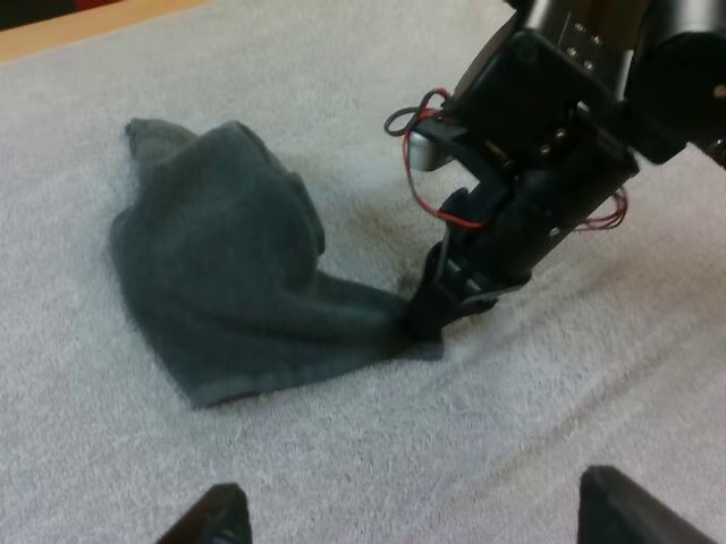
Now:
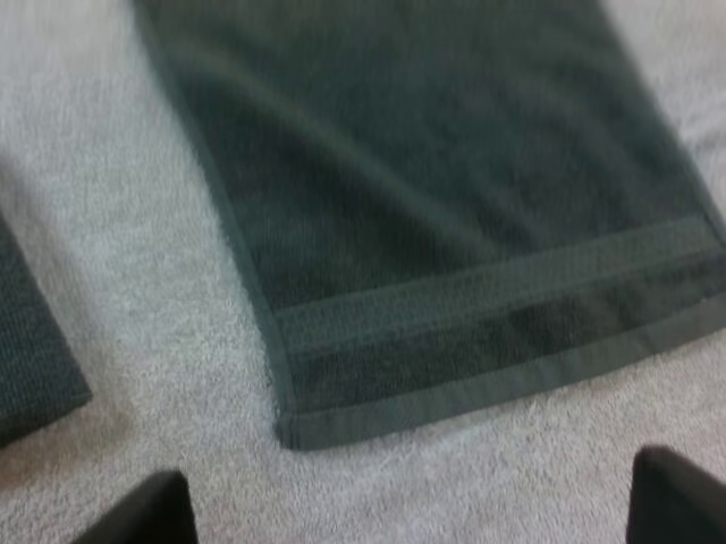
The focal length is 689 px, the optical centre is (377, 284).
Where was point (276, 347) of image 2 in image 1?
out of view
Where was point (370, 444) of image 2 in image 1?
out of view
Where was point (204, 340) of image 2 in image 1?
out of view
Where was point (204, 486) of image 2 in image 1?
out of view
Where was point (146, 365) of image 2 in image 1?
out of view
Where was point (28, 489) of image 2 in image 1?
out of view
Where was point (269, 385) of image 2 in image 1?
out of view
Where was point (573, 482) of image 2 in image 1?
out of view
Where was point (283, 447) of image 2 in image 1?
out of view
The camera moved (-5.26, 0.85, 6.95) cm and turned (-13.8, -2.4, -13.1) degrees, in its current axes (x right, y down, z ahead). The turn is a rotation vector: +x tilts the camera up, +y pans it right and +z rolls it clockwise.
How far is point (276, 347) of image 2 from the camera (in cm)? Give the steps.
Same point in image 1: out of view, so can't triangulate
Depth ≈ 31.5 cm
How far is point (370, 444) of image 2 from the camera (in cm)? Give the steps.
Same point in image 1: out of view, so can't triangulate
Depth ≈ 31.3 cm
